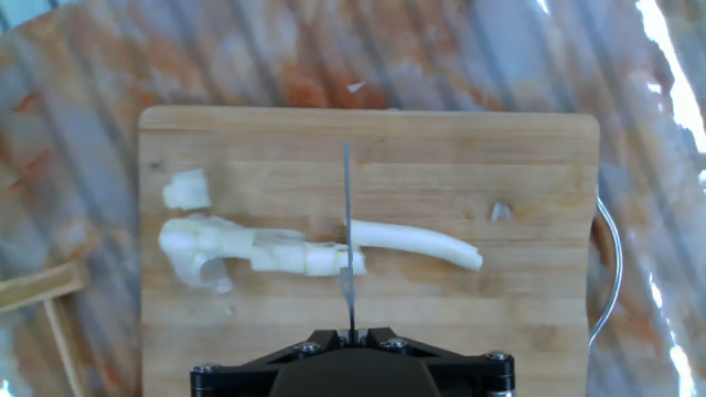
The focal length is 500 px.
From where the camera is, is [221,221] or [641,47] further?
[641,47]

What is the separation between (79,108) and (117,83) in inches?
1.35

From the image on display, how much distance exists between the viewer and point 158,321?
37.4 cm

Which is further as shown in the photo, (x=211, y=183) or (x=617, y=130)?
(x=617, y=130)

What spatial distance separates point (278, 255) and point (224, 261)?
0.048 meters

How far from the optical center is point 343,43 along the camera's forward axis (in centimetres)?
38.5

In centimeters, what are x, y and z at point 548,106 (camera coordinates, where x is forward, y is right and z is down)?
(39.2, 15.0, -7.8)

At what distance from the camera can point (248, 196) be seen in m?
0.371

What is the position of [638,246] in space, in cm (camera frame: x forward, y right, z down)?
(39.8, 22.4, 3.3)

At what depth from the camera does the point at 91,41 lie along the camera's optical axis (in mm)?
377

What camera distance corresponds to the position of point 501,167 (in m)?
0.375

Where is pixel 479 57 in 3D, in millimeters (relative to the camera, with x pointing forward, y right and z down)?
(389, 95, -115)

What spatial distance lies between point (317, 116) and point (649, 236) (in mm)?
279

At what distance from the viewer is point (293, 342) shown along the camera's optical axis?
1.244 feet

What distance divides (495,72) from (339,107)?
12.5 cm

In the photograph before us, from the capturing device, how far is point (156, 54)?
38.0 centimetres

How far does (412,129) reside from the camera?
373 millimetres

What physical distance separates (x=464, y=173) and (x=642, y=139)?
14.8cm

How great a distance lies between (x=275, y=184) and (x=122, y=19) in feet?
0.559

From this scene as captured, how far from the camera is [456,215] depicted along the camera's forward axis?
1.234 ft
